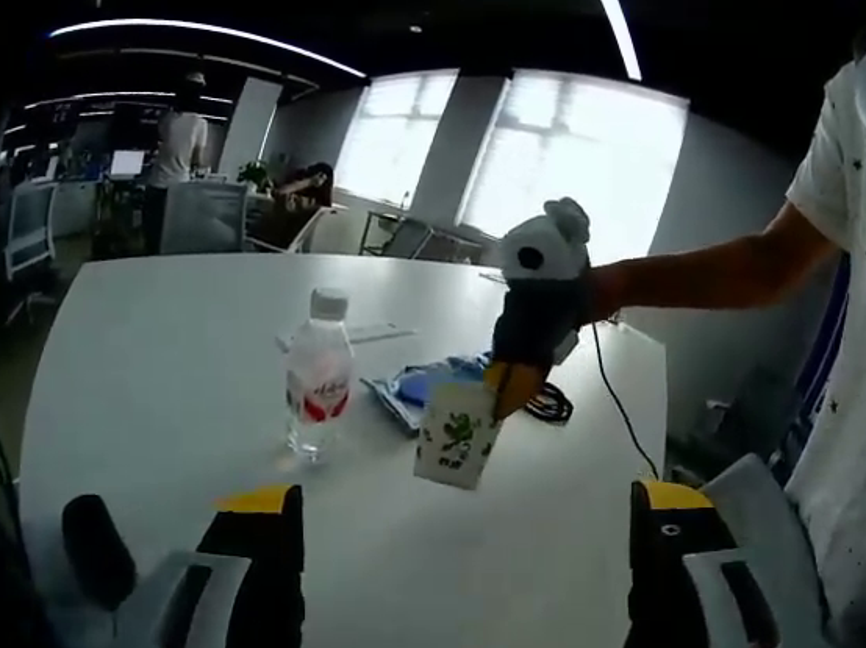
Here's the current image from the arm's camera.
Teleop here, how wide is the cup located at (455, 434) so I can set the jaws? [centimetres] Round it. 6cm.
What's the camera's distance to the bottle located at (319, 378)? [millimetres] 254mm.
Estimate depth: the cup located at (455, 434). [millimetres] 243mm.
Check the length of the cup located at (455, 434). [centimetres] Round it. 9cm.
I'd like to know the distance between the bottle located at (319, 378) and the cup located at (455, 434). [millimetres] 121mm.
